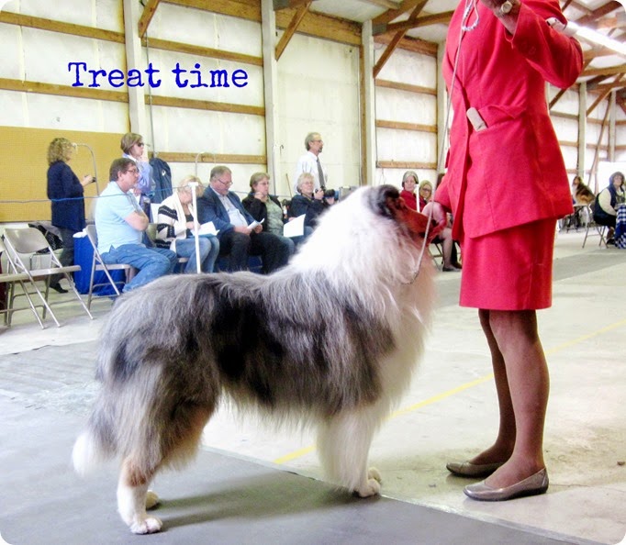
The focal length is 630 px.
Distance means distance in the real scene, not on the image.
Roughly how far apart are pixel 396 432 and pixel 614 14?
18.8 metres

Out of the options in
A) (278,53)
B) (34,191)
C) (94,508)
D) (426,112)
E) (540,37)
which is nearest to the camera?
(540,37)

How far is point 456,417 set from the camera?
306cm

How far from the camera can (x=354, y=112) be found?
1450cm

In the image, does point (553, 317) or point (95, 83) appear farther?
point (95, 83)

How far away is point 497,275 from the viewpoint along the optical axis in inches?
82.7

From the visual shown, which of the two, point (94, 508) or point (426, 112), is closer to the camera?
point (94, 508)

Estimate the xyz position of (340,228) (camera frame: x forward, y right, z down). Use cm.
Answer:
(219, 10, -15)

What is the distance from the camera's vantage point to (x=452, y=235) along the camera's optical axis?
2287mm

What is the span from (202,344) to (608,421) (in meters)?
1.99

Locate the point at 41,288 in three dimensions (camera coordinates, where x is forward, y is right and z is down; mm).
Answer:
(9039, -3863, 229)

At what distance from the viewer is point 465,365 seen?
4.00m

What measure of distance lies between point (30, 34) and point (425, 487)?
907 centimetres

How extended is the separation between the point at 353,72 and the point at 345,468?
13332 millimetres

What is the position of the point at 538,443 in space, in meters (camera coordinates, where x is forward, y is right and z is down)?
(2.21, 0.79, 0.60)

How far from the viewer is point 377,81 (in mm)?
14883

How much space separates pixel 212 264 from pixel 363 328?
15.2 feet

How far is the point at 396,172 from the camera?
15.5 m

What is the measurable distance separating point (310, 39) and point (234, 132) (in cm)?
302

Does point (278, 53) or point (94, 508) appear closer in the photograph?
point (94, 508)

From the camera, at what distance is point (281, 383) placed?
83.7 inches

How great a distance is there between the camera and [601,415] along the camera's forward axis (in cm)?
300

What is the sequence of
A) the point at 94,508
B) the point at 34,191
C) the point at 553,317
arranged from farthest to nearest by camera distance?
1. the point at 34,191
2. the point at 553,317
3. the point at 94,508
